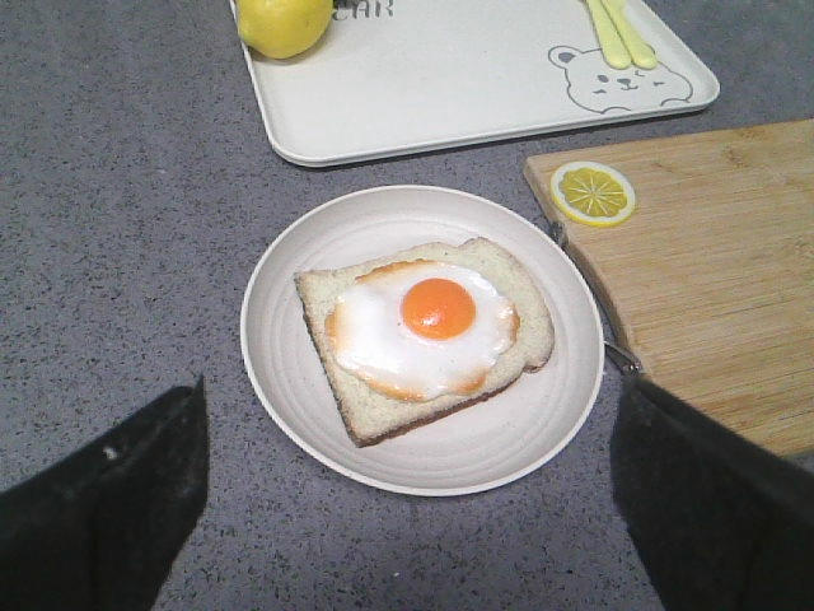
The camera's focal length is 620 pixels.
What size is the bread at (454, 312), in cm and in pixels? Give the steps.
Physical size ≈ 13.2 cm
Edge pixels: (323, 363), (533, 282)
Apparent size = √((533 - 323)² + (363 - 282)²) = 225 px
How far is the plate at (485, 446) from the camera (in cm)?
33.4
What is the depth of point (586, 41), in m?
0.562
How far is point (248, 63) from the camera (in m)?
0.478
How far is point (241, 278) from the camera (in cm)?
37.8
